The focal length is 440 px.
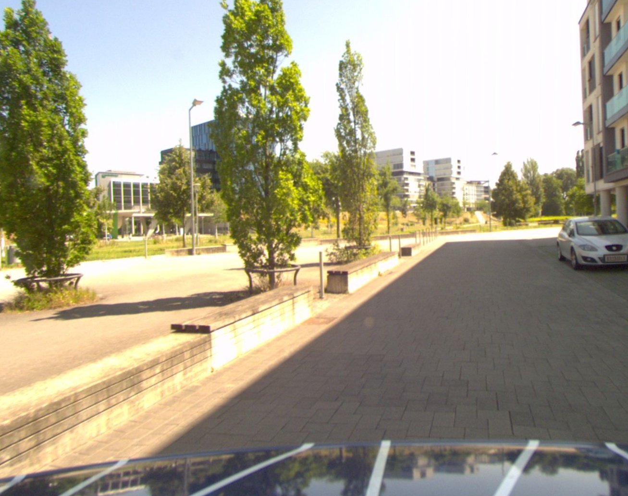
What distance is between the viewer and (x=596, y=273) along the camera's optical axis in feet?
35.5

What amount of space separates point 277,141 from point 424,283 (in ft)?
17.1

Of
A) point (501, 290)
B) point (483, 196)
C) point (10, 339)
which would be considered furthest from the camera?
point (483, 196)

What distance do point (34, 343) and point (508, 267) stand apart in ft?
38.8

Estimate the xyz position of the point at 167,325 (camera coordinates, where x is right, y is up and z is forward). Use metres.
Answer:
(-2.47, -1.34, 8.35)

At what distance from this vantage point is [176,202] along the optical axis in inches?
1313

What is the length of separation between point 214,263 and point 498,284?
40.6 feet

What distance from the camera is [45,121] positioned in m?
10.3

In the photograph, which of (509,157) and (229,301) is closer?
(229,301)

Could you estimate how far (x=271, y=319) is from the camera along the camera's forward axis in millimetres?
6408

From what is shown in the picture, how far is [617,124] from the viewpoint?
2012cm

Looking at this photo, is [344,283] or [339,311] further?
[344,283]

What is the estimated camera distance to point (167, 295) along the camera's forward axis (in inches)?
468

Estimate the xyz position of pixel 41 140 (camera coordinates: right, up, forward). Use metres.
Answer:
(-5.54, 2.27, 10.09)

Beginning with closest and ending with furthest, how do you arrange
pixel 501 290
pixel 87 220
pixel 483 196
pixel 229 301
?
1. pixel 501 290
2. pixel 229 301
3. pixel 87 220
4. pixel 483 196

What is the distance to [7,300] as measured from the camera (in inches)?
506

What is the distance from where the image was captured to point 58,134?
1028 centimetres

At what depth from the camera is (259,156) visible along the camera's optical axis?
897cm

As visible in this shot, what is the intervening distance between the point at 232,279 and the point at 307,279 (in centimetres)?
240

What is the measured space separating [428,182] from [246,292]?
53.2m

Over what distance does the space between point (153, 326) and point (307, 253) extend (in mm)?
14452

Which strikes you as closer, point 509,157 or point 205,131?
point 205,131

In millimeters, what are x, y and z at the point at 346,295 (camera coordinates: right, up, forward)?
(799, -1039, 9741)
